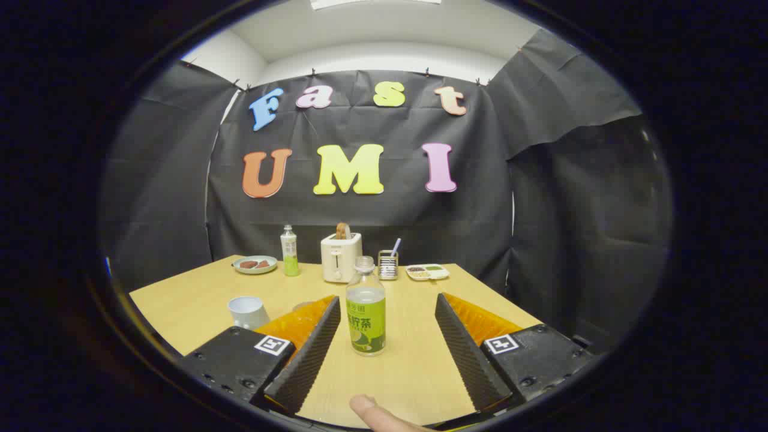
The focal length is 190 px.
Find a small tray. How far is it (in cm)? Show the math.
Position in the image: (422, 272)
Opposite edges: (406, 273), (448, 270)
Size in pixels = √((448 − 406)² + (273 − 270)²) = 42 px
Physical size ≈ 15.8 cm
Depth = focal length × physical size ÷ size in pixels = 190 × 15.8 ÷ 42 = 71.5 cm
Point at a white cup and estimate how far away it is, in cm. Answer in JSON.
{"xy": [246, 306], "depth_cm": 25.3}
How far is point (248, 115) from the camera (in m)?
0.84
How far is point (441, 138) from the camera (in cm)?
93.6
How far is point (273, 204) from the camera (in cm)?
86.9
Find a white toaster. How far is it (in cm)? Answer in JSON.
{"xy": [339, 251], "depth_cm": 63.0}
